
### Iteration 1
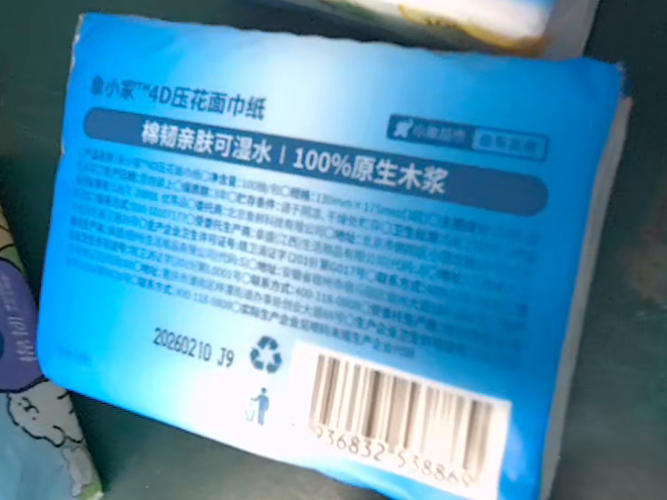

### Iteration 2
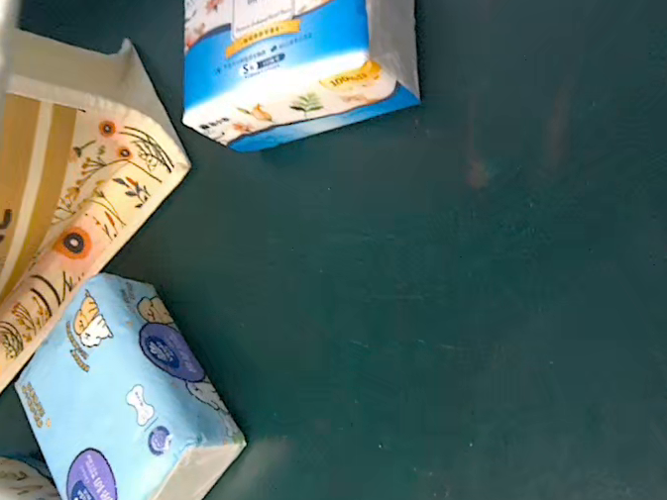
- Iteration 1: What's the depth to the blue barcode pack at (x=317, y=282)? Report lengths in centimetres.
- 14.9 cm
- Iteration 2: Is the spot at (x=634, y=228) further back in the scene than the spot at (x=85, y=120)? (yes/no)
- No
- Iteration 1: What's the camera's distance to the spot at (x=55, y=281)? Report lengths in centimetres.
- 18.0 cm
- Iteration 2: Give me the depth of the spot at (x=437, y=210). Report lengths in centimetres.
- 37.4 cm
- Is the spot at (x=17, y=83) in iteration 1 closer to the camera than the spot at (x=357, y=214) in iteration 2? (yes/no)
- Yes
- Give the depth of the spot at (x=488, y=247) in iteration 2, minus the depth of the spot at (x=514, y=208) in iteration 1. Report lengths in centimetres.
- 22.2 cm
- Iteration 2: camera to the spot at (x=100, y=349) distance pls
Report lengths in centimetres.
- 41.9 cm
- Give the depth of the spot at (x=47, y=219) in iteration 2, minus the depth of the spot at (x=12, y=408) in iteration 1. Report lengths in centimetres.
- 25.0 cm
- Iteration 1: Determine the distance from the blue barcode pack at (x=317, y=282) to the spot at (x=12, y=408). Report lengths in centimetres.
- 14.3 cm
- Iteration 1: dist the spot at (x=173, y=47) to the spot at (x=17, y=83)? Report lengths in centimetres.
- 13.7 cm
